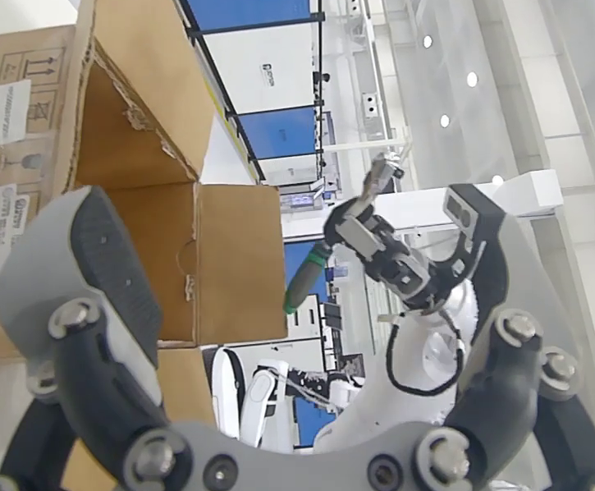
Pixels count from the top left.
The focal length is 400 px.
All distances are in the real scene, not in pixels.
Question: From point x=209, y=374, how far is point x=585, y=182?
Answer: 15.5 ft

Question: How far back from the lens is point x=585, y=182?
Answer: 14.6 ft

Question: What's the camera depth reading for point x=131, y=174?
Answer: 1.7 ft

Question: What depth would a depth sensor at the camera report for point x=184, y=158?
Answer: 1.7 ft

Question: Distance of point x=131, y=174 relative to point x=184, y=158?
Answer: 0.3 ft

